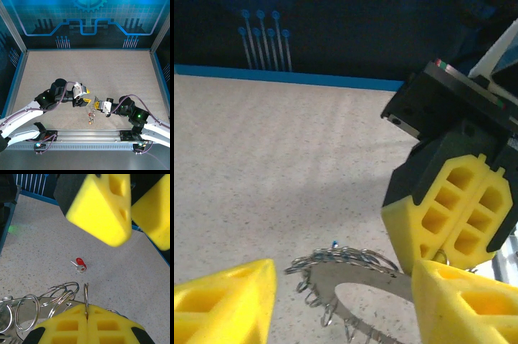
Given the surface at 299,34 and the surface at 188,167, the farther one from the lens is the surface at 299,34.
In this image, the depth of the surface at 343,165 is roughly 0.472 meters.
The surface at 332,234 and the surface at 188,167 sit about 0.282 meters from each other.
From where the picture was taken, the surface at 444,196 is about 0.134 meters away.
